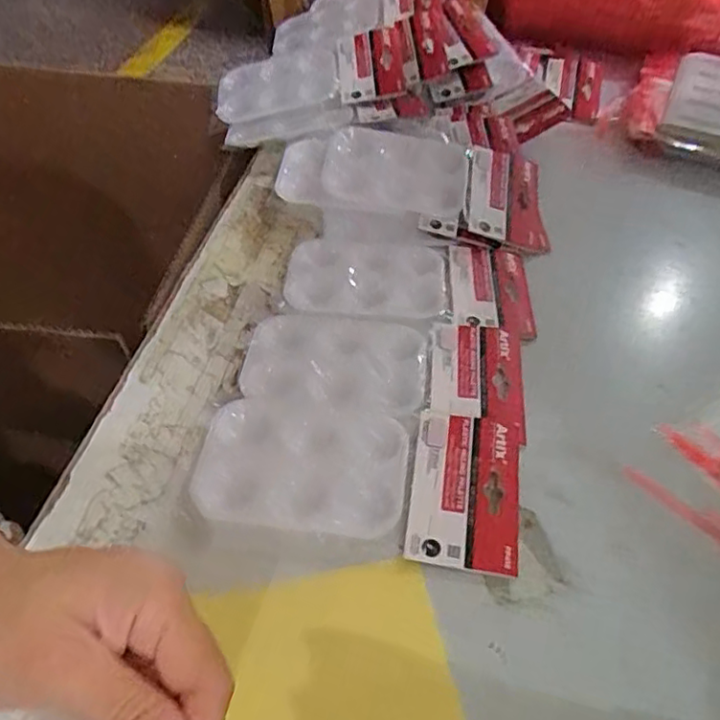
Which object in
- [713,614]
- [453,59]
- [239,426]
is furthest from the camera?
[453,59]

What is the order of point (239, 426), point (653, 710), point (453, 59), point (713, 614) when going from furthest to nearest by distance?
point (453, 59), point (239, 426), point (713, 614), point (653, 710)

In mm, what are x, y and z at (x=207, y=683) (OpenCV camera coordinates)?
(-50, 105, 204)

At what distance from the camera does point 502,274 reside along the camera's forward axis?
0.53m

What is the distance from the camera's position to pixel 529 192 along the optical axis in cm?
55.8

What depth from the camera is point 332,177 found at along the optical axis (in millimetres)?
545

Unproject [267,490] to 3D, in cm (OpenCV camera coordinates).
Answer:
(-5.4, 7.7, 37.2)

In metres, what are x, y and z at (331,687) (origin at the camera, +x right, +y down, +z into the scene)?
(-0.014, 0.160, 0.306)

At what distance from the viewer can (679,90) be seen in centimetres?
68.9

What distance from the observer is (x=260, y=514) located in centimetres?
36.0

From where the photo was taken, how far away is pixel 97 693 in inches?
7.64

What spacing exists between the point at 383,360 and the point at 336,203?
16.7 cm

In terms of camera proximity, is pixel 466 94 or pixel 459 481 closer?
pixel 459 481

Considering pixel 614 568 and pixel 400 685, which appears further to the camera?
pixel 614 568

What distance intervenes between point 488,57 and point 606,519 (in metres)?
0.48

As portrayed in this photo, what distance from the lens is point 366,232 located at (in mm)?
533

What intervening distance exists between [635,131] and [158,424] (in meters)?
0.55

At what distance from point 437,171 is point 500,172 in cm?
5.9

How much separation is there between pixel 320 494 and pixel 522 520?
12.1 cm

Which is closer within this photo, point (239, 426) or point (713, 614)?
point (713, 614)

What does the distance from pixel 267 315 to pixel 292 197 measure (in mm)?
132

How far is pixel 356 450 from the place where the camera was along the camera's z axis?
0.40 m

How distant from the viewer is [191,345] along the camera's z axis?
46.5cm
